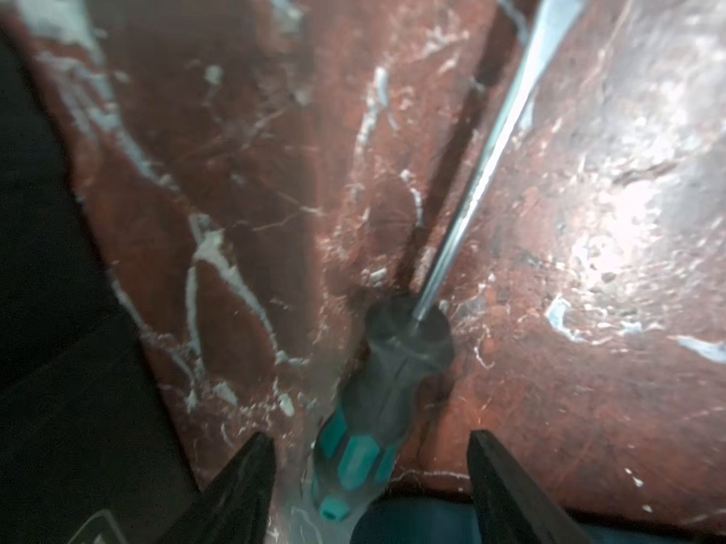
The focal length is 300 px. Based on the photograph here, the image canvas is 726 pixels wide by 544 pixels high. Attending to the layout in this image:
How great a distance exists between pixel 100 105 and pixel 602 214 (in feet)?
0.48

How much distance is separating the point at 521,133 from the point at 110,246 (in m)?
0.15

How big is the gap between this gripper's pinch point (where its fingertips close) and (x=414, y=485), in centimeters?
6.8

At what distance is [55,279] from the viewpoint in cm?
10.6

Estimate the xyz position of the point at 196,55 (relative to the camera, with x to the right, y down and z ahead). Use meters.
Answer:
(-0.045, -0.055, 0.083)

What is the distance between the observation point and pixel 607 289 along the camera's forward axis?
8.3 centimetres

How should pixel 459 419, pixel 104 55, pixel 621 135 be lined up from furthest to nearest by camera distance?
pixel 459 419, pixel 104 55, pixel 621 135

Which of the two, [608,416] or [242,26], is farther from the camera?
[608,416]

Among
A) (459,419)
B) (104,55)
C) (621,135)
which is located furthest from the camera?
(459,419)

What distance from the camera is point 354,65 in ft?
0.24

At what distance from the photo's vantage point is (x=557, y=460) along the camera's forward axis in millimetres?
115

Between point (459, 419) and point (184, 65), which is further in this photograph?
point (459, 419)

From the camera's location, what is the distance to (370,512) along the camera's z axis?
144 millimetres

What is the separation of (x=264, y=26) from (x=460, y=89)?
5.0 centimetres

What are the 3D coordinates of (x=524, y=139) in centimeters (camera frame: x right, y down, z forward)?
(3.9, -3.0, 7.2)

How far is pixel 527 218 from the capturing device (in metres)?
0.08

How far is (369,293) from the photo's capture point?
4.03 inches

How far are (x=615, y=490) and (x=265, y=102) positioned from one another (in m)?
0.18

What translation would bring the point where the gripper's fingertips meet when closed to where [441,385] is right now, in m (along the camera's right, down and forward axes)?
(0.027, -0.011, 0.017)

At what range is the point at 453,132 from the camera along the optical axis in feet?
0.25

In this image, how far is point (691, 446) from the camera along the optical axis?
0.320ft

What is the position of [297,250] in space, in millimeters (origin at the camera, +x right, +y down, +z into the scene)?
(-22, -7, 102)

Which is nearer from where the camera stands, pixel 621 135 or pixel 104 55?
pixel 621 135

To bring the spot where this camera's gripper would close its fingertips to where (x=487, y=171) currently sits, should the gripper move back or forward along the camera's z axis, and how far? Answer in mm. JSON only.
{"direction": "back", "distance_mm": 19}

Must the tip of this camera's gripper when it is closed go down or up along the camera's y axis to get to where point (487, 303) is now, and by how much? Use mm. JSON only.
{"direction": "up", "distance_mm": 41}

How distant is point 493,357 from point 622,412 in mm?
45

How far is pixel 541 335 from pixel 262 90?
105 millimetres
